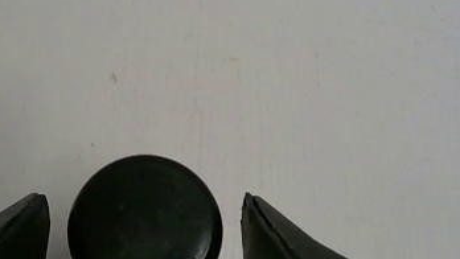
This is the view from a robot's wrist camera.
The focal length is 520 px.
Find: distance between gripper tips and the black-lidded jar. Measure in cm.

Around 1.7 centimetres.

